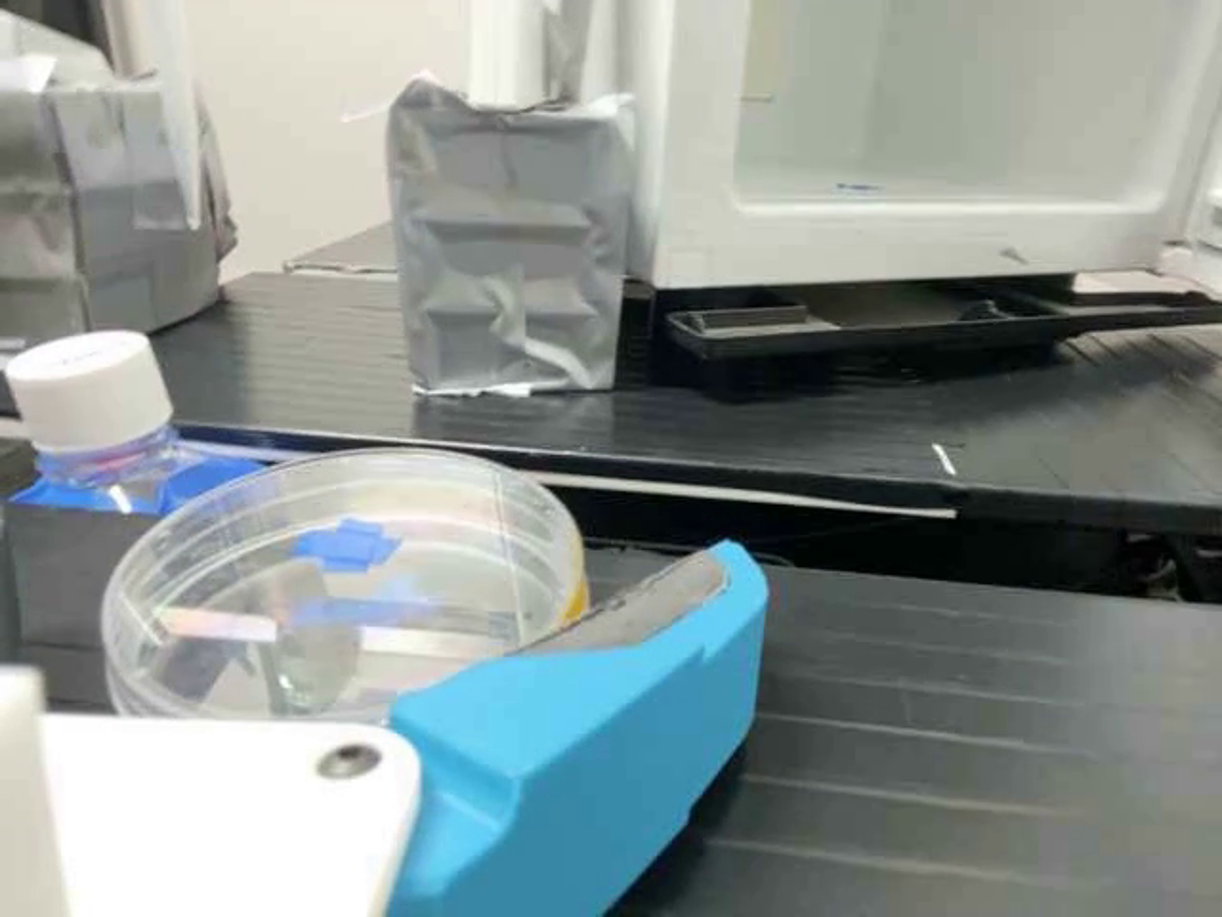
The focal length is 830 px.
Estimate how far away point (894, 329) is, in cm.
36.9
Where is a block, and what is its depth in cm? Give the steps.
Pixel: (510, 251)
Opposite edges: (504, 394), (510, 109)
Apparent span = √((510 - 504)² + (394 - 109)²) = 285 px
Actual span ≈ 11.3 cm
Distance = focal length × actual span / apparent span = 830 × 11.3 / 285 = 32.9 cm
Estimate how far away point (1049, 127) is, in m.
0.51
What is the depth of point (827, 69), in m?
0.64
